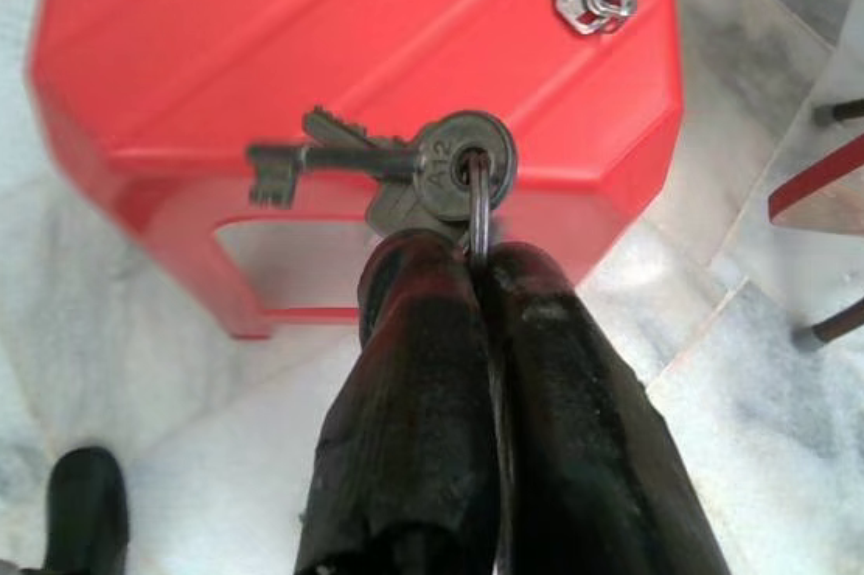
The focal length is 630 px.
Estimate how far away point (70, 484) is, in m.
0.591
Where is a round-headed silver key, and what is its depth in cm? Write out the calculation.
Pixel: (446, 142)
Opposite edges: (415, 187), (513, 142)
Apparent span = √((513 - 415)² + (187 - 142)²) = 108 px
True span ≈ 1.8 cm
Distance = focal length · true span / apparent span = 630 · 1.8 / 108 = 10.5 cm
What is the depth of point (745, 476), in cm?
67.5
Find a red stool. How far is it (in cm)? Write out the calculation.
Pixel: (222, 0)
Opposite edges: (38, 99), (679, 99)
Apparent span = 679 - 38 = 641 px
True span ≈ 26.7 cm
Distance = focal length · true span / apparent span = 630 · 26.7 / 641 = 26.2 cm
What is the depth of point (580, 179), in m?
0.253
